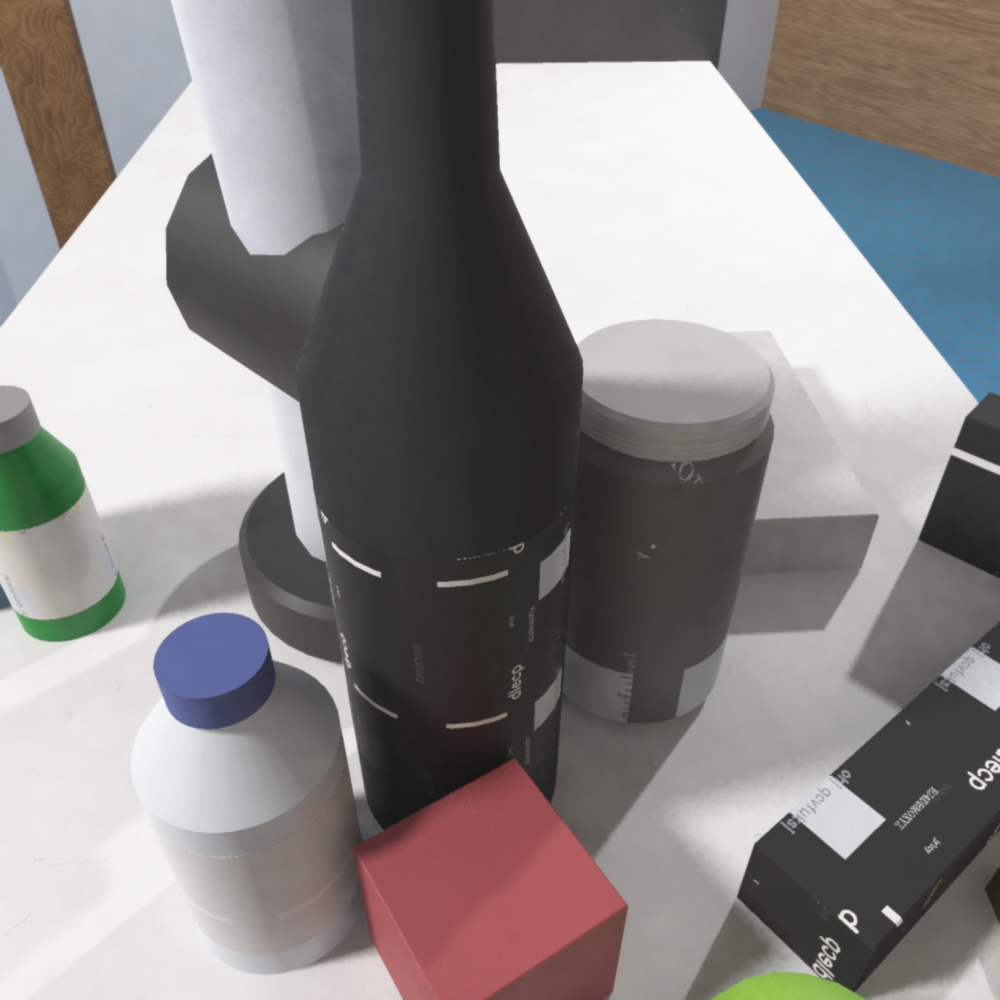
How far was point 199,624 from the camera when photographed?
25.4cm

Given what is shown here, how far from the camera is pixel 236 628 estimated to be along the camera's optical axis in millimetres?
253

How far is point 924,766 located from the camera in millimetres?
321

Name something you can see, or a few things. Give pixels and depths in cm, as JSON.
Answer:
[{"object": "bottle", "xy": [250, 796], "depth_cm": 24.8}]

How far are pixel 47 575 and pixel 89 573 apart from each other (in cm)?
1.8

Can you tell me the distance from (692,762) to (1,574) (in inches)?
11.79

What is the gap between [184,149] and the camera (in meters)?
0.913

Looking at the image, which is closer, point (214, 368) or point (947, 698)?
point (947, 698)

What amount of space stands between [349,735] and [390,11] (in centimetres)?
27.8

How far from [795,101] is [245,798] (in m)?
3.860

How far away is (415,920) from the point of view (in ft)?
0.844

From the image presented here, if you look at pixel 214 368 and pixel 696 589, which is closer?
pixel 696 589

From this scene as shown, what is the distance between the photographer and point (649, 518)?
0.303m

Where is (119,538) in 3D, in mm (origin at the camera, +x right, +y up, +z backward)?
(-194, -20, -468)

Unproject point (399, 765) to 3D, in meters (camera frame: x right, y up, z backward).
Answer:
(-0.033, -0.087, -0.302)

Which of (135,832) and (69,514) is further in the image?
(69,514)

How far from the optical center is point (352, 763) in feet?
1.197

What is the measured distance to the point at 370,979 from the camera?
30.1 cm
